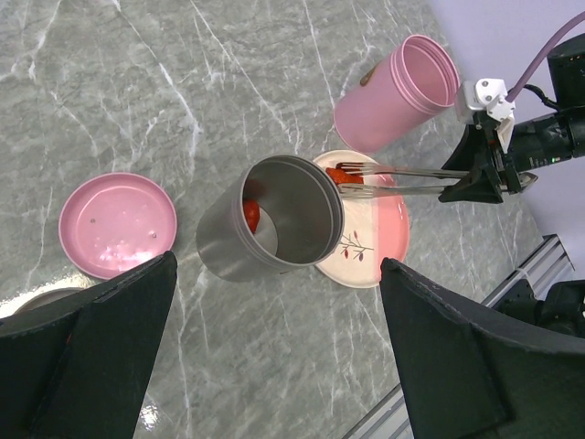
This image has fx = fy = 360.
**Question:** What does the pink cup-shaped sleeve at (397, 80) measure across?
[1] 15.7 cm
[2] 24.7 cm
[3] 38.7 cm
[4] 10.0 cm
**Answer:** 4

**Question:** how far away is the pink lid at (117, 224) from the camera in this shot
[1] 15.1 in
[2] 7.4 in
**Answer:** 1

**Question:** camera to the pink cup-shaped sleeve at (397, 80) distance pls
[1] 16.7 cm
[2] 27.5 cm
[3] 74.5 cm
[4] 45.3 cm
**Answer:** 4

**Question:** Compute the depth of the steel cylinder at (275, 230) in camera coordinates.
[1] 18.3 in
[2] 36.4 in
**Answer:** 1

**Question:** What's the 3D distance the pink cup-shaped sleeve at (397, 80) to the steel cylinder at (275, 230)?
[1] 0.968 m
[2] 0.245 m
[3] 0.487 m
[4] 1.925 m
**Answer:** 2

